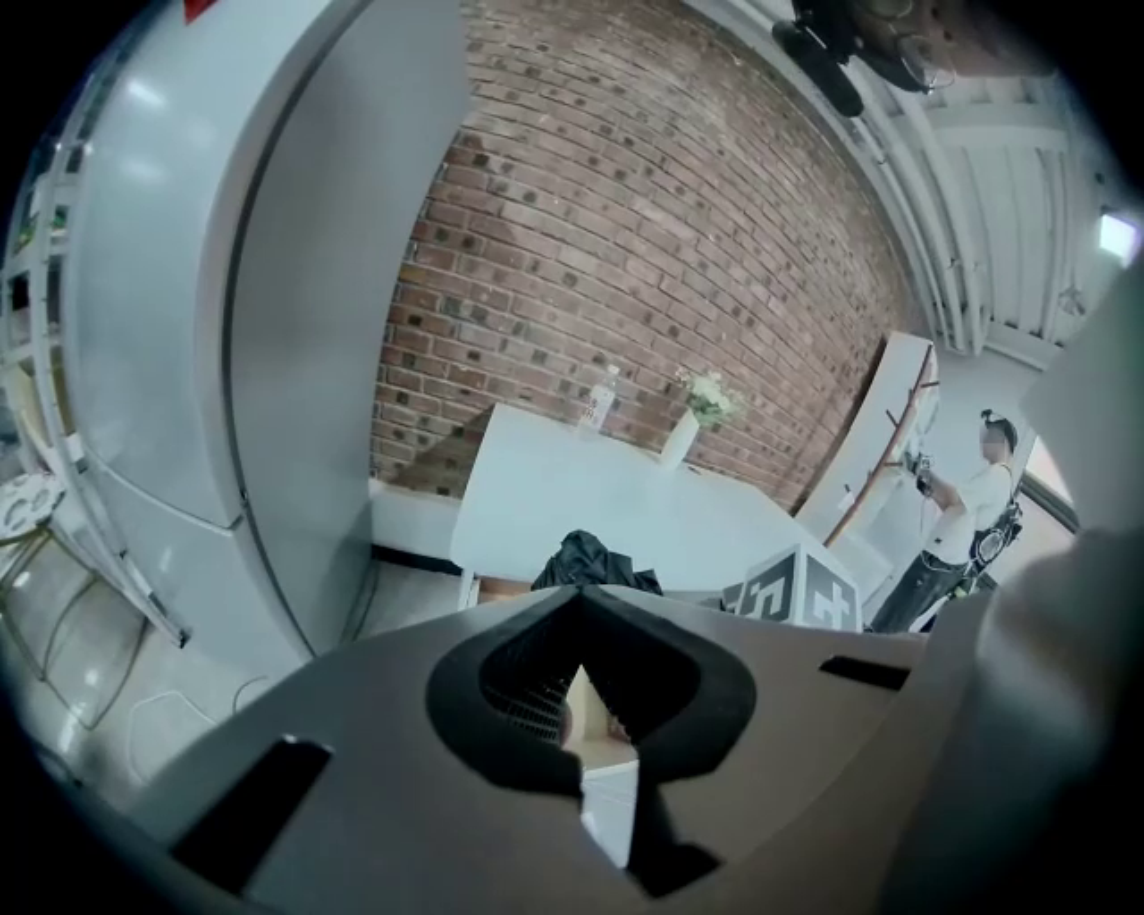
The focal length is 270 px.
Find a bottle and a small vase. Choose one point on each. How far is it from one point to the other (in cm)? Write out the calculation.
Bottle: pixel (601, 395), depth ≈ 70.3 cm
Small vase: pixel (681, 440), depth ≈ 78.8 cm
Offset across the image ≈ 27.9 cm
Depth offset = 78.8 - 70.3 = 8.5 cm
Straight-line distance = sqrt(offset across the image^2 + depth offset^2) = sqrt(27.9^2 + 8.5^2) = 29.2 cm
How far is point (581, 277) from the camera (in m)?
0.67
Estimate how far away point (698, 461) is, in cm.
104.0
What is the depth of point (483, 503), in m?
0.36
